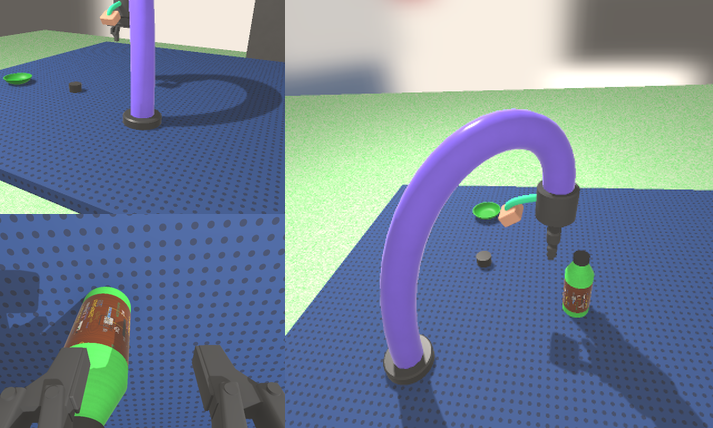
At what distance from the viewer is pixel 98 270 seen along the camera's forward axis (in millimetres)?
204

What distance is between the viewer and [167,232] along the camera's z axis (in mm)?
183

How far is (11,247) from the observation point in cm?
18.8

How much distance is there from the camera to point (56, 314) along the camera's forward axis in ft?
0.77

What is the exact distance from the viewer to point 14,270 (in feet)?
0.66

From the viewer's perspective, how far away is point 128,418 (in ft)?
1.22

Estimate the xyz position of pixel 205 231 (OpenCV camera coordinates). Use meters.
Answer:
(0.058, -0.083, 0.184)

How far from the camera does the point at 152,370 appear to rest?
0.30m

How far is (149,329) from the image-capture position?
251 mm

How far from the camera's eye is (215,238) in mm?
187

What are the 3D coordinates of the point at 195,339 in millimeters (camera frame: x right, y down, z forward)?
(67, 23, 263)

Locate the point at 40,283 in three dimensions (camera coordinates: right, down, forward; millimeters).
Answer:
(-107, -39, 211)
